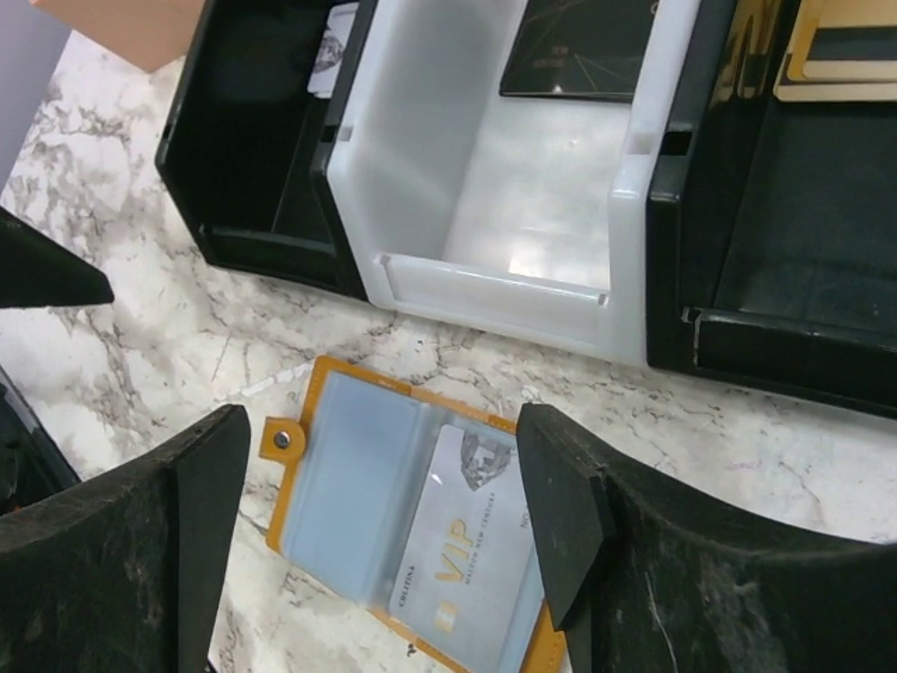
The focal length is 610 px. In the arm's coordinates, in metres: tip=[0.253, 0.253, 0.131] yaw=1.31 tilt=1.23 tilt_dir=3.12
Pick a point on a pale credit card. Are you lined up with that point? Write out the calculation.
Pale credit card: pixel (459, 578)
Where the gripper would land if lowered vertically: (553, 453)
Error right in the picture ≈ -0.043 m
Error up in the picture ≈ -0.049 m
Picture right, in the arm's axes = (cos(yaw), sin(yaw)) = (cos(1.31), sin(1.31)) = (0.258, 0.966)
Picture up, in the arm's axes = (-sin(yaw), cos(yaw)) = (-0.966, 0.258)
Move = error right · picture right + error up · picture up = -0.043 · (0.258, 0.966) + (-0.049) · (-0.966, 0.258) = (0.036, -0.054) m
Target = tip + move = (0.253, 0.253) + (0.036, -0.054) = (0.289, 0.199) m
Distance to move = √(0.036² + (-0.054)²) = 0.065 m
Lined up (within 0.02 m)? 0.065 ≥ 0.02, so no
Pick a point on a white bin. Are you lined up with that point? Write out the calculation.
White bin: pixel (488, 185)
Where the gripper would land if lowered vertically: (553, 453)
Error right in the picture ≈ -0.021 m
Error up in the picture ≈ 0.124 m
Picture right, in the arm's axes = (cos(yaw), sin(yaw)) = (cos(1.31), sin(1.31)) = (0.258, 0.966)
Picture up, in the arm's axes = (-sin(yaw), cos(yaw)) = (-0.966, 0.258)
Move = error right · picture right + error up · picture up = -0.021 · (0.258, 0.966) + 0.124 · (-0.966, 0.258) = (-0.125, 0.012) m
Target = tip + move = (0.253, 0.253) + (-0.125, 0.012) = (0.128, 0.265) m
Distance to move = √((-0.125)² + 0.012²) = 0.126 m
Lined up (within 0.02 m)? 0.126 ≥ 0.02, so no
